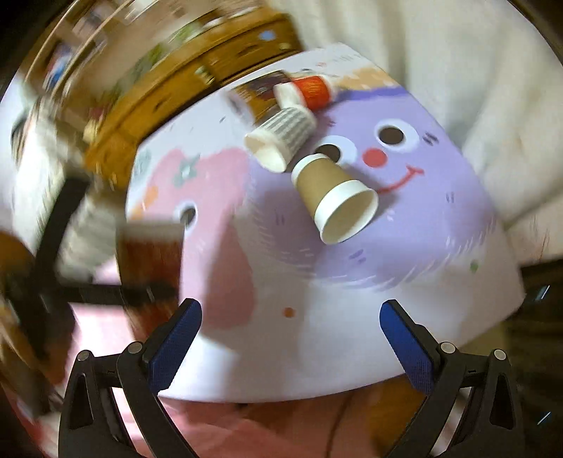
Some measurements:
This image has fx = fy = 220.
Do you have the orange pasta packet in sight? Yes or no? No.
How far is pixel <172, 136> located from pixel <315, 396>? (in centimeters) 69.1
